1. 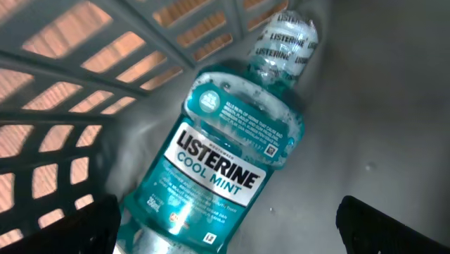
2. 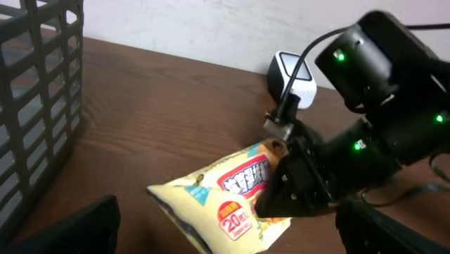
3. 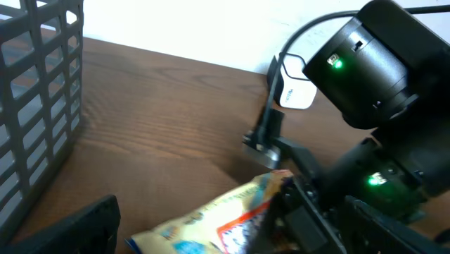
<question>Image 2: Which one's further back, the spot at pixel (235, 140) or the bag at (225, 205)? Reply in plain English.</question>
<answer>the spot at pixel (235, 140)</answer>
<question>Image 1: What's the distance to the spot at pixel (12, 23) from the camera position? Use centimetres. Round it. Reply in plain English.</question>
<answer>6 cm.</answer>
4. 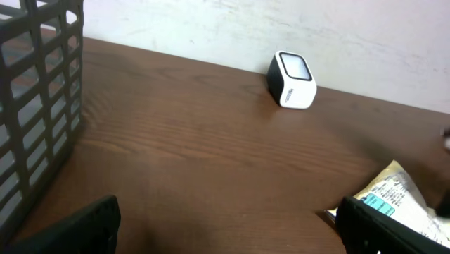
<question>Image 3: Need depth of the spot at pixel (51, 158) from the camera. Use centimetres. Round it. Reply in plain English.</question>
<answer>Estimated at 22 cm.</answer>
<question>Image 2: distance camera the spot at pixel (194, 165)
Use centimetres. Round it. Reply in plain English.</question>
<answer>I'd estimate 32 cm.</answer>
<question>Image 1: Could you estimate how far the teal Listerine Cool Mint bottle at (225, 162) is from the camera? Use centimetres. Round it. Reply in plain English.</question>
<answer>Around 13 cm.</answer>
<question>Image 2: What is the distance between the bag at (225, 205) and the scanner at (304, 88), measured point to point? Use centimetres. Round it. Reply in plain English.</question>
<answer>approx 34 cm</answer>
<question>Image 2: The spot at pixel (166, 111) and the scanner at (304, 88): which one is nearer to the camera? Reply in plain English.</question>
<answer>Going with the spot at pixel (166, 111).</answer>
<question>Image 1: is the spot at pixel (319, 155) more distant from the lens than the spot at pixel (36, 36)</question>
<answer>yep</answer>
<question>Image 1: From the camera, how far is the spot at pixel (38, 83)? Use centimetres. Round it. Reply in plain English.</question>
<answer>Close to 9 cm.</answer>
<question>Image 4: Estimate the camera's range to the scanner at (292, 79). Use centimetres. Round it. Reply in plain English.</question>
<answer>49 cm or so.</answer>
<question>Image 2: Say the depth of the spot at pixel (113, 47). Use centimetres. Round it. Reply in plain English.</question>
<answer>Around 52 cm.</answer>
